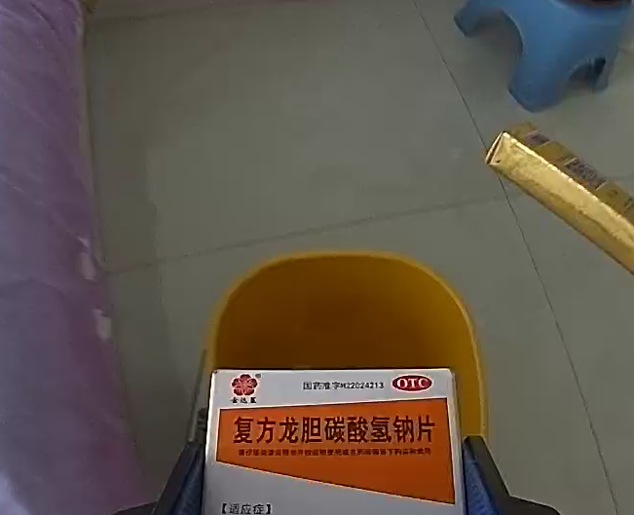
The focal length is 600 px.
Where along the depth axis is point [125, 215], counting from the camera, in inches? Roughly 34.7 inches
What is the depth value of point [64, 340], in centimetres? Roughly 35.7 centimetres
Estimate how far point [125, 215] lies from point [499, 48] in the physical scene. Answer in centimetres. Roughly 78.3 centimetres
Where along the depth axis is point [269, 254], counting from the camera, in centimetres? Roughly 88.0 centimetres
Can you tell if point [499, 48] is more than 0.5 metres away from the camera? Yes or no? Yes
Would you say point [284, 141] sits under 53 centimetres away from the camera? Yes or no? No
